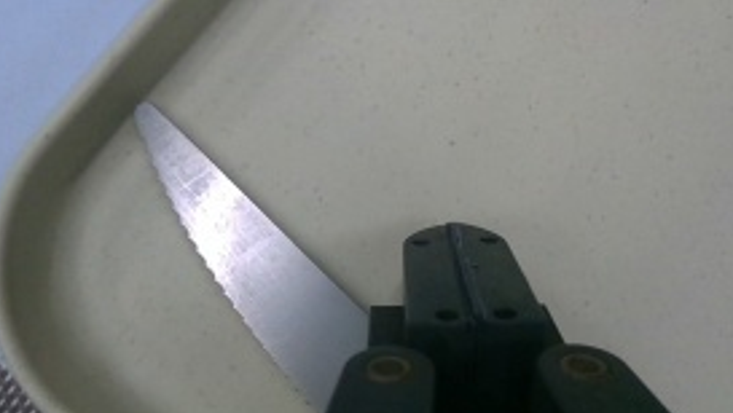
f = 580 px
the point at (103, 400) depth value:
11.2 cm
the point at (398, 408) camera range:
6.1 cm
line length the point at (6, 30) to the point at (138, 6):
2.7 cm
